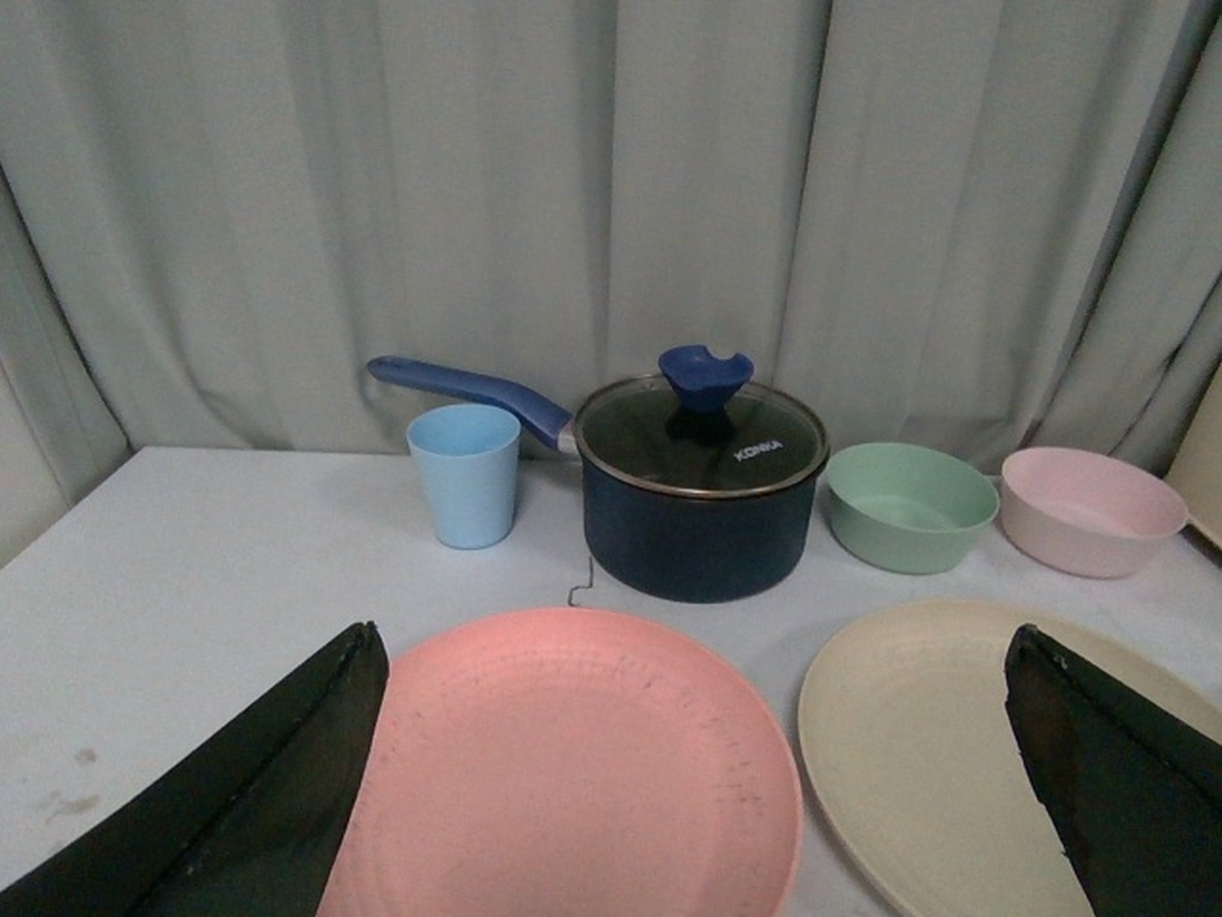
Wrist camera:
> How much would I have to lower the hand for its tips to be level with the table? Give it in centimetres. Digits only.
26.8
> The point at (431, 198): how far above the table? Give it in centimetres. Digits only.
22.3
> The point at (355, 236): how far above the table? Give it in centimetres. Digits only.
19.3
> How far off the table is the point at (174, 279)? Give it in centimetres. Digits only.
15.8
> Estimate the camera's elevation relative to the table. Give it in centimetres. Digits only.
34.0
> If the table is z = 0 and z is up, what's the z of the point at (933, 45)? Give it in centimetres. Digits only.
32.0
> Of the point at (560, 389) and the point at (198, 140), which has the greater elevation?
point at (198, 140)
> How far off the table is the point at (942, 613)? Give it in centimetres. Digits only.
2.6
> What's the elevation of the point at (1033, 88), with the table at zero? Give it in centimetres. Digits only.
29.7
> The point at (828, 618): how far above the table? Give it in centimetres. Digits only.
0.0
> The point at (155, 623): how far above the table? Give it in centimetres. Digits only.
0.0
